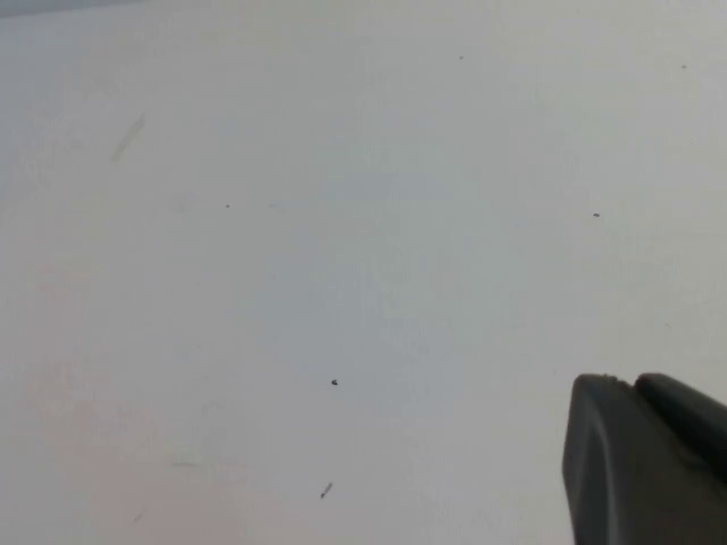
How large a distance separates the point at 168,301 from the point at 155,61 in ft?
0.830

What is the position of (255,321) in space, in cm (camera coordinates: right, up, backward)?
(-4.9, -1.6, -32.0)

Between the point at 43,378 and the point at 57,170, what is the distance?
0.167 metres

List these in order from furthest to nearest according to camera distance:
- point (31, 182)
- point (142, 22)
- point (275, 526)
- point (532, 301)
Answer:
point (142, 22), point (31, 182), point (532, 301), point (275, 526)

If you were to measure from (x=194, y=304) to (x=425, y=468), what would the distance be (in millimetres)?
139

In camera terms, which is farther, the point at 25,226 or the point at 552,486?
the point at 25,226

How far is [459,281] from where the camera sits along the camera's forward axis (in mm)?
333

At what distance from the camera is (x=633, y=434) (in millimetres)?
91

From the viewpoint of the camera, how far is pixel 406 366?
0.295 meters

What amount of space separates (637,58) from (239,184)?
11.38 inches

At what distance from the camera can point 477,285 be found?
1.081 ft

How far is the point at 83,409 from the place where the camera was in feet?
0.939

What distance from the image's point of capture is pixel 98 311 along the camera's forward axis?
33.0cm

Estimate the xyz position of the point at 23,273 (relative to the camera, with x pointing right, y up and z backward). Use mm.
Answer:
(-171, 8, -354)

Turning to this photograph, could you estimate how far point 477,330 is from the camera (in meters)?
0.308

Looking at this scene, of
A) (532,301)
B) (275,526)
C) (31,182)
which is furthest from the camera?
(31,182)

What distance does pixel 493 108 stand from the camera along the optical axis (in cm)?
44.4

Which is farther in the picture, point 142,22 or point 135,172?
point 142,22

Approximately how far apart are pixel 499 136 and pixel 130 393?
0.261 m

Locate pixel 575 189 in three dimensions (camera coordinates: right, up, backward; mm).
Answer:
(119, 55, -382)

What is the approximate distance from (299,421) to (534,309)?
12.1 centimetres

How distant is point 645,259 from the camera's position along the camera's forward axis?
13.33 inches

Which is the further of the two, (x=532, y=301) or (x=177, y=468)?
(x=532, y=301)
